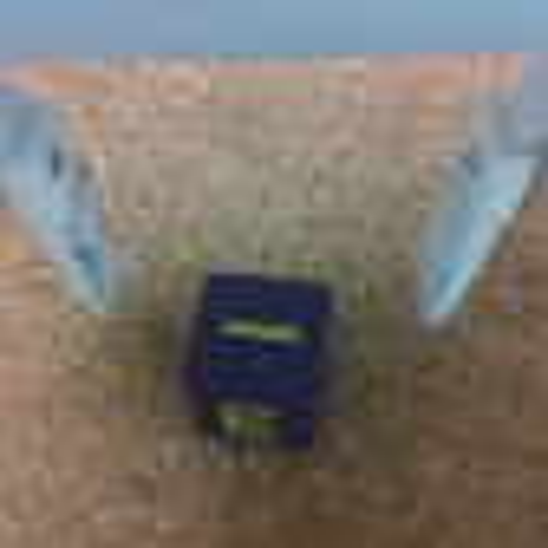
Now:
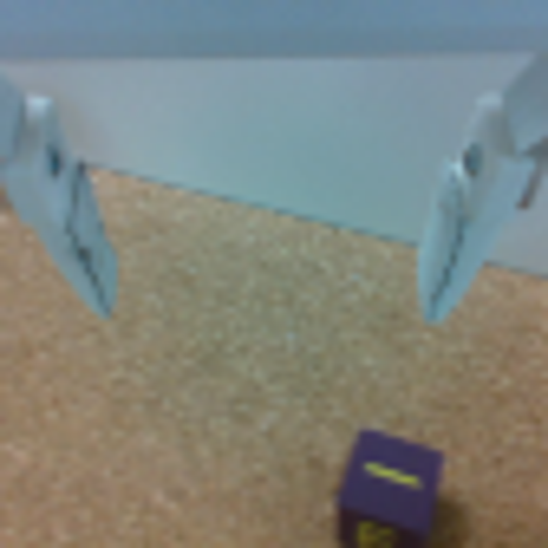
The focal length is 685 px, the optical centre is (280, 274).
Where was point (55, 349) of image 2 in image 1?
out of view
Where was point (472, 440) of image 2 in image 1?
[366, 263]
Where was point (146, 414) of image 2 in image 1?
out of view
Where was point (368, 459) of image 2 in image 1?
[225, 316]
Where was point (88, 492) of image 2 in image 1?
out of view
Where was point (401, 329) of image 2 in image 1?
[256, 132]
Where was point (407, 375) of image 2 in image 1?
[272, 192]
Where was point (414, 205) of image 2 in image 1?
out of view
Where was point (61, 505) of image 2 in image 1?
out of view
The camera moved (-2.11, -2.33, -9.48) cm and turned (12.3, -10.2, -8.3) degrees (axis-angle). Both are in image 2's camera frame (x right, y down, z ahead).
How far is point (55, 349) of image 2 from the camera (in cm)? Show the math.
Match in image 1: out of view, so can't triangulate
Depth by eye ≈ 35.7 cm
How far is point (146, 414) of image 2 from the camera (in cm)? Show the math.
Match in image 1: out of view, so can't triangulate
Depth by eye ≈ 32.8 cm
